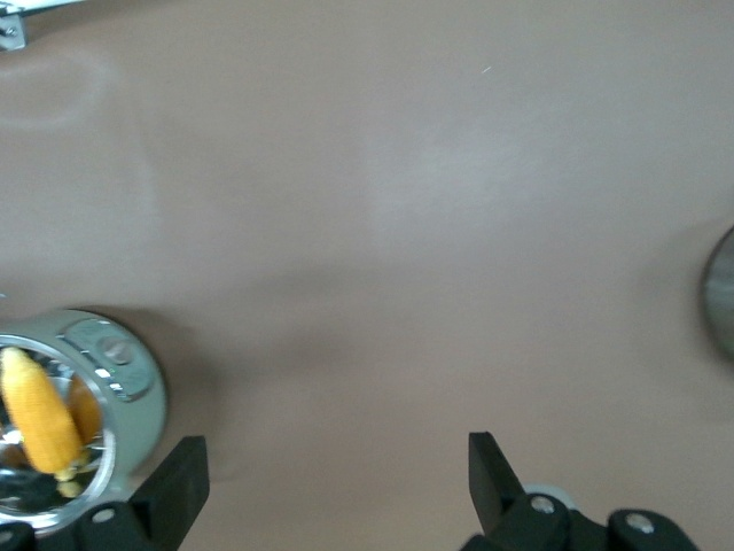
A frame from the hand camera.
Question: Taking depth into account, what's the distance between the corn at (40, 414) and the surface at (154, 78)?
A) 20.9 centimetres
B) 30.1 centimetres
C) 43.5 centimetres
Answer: C) 43.5 centimetres

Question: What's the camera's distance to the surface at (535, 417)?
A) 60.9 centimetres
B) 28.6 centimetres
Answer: A) 60.9 centimetres

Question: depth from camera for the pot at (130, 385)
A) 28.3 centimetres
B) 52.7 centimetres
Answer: B) 52.7 centimetres

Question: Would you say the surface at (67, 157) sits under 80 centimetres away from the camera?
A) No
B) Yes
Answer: B) Yes

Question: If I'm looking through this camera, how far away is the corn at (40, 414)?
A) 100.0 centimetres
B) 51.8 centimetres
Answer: B) 51.8 centimetres

